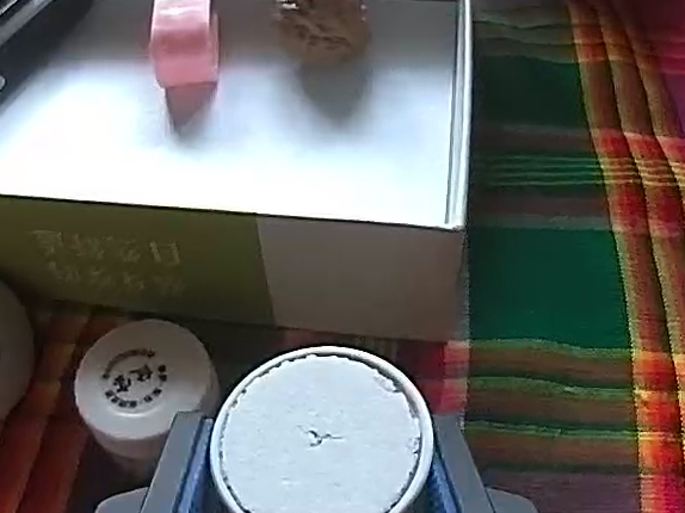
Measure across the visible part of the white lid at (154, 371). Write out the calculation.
Physical span ≈ 2.7 cm
Endpoints: (88, 428), (196, 337)
Span in pixels = √((196 - 88)² + (428 - 337)²) = 141 px
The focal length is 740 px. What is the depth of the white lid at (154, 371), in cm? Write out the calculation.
Distance from the camera = focal length × physical span / span in pixels = 740 × 2.7 / 141 = 14.2 cm
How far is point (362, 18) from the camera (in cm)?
20.7
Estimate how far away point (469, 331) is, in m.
0.15
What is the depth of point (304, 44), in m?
0.21
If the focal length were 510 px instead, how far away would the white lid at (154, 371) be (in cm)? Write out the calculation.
Distance from the camera = focal length × physical span / span in pixels = 510 × 2.7 / 141 = 9.8 cm
